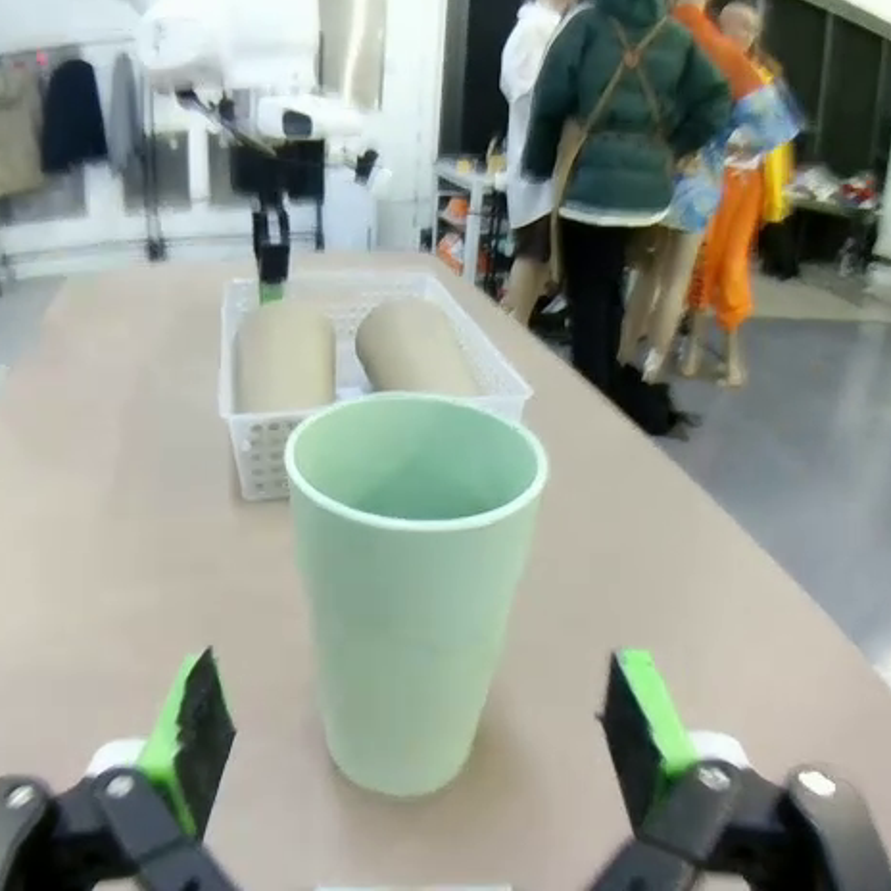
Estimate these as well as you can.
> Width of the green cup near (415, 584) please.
72 mm
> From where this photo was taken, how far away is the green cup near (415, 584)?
208 mm
